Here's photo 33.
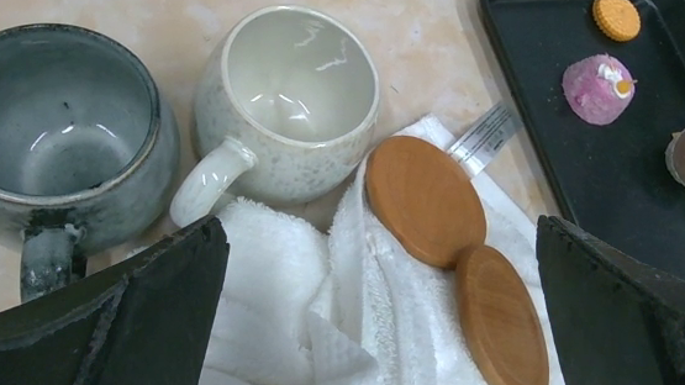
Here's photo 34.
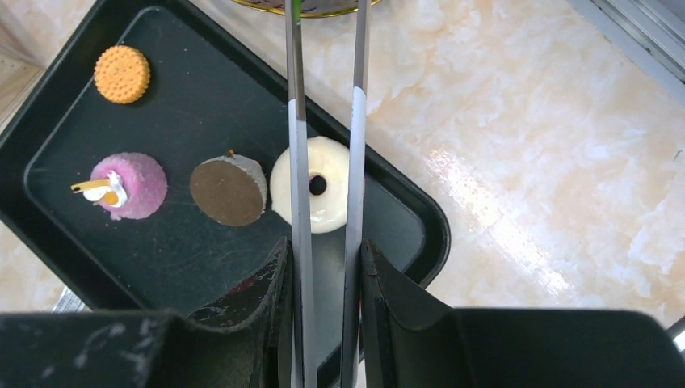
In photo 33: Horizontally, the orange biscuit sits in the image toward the right.
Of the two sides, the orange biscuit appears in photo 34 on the left.
